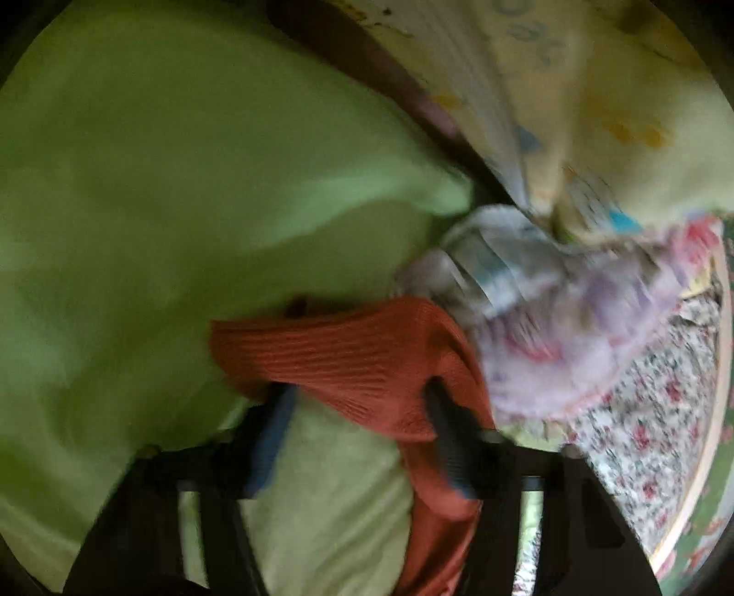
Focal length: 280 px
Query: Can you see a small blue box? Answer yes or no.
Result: No.
Query: Can you see a ribbed sleeve? Answer yes or no.
Result: Yes.
Query: I need to know which of pixel (133, 382) and pixel (354, 532) is farther from the camera.
Result: Pixel (354, 532).
